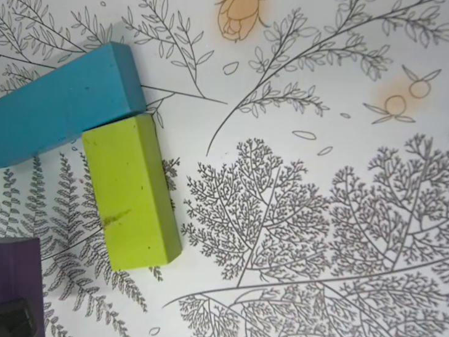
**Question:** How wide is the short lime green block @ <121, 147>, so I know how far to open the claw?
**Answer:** It's about 3.3 cm across.

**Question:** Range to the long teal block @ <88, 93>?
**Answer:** Estimated at 18.0 cm.

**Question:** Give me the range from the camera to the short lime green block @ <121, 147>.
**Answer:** It's 17.7 cm away.

